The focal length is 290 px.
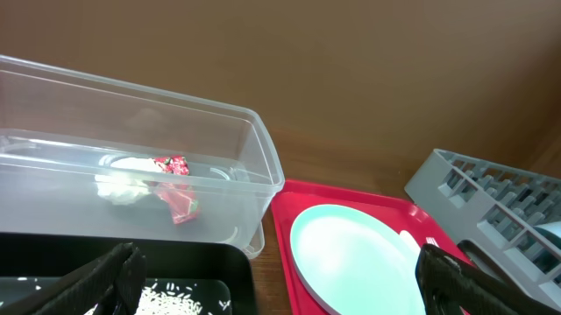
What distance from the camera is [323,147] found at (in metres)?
0.64

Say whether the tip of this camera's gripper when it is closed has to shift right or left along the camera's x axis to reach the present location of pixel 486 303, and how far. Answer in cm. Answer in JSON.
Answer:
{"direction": "right", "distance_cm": 4.7}

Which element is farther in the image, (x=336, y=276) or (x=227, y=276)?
(x=336, y=276)

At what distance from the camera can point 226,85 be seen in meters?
0.57

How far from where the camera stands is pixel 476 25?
60.3 cm

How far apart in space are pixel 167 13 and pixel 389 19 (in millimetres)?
417

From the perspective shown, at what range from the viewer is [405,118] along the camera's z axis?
0.69m

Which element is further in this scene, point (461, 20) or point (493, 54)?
point (493, 54)

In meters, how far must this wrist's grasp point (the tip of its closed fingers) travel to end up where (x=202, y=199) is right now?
0.17

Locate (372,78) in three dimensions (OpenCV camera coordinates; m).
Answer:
(0.199, -0.176, 0.621)

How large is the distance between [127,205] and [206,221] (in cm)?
7.0

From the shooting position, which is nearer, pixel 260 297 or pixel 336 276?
pixel 260 297

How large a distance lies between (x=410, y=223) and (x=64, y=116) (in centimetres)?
53.2

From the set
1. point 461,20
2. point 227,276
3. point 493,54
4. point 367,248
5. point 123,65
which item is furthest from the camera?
point 493,54

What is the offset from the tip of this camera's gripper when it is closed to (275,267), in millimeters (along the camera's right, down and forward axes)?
(-5, 88, 220)

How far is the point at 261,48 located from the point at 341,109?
0.23 metres

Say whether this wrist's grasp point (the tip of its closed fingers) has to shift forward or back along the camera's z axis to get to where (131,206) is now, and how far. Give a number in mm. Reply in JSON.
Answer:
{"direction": "forward", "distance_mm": 142}

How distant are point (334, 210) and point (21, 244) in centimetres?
34.1

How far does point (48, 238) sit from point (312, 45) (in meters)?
0.51

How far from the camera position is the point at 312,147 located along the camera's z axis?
2.035 feet

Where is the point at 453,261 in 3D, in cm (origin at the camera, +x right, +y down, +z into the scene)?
(4.7, 2.8, 7.8)

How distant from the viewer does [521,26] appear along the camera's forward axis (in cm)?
62.4

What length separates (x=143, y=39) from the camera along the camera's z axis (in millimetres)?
496

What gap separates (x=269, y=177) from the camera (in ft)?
0.95

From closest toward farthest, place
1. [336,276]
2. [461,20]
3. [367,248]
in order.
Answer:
[336,276], [367,248], [461,20]

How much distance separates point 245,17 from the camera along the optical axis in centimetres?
51.0

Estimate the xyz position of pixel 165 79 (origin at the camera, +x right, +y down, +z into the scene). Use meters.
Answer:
(-0.221, -0.151, 0.539)
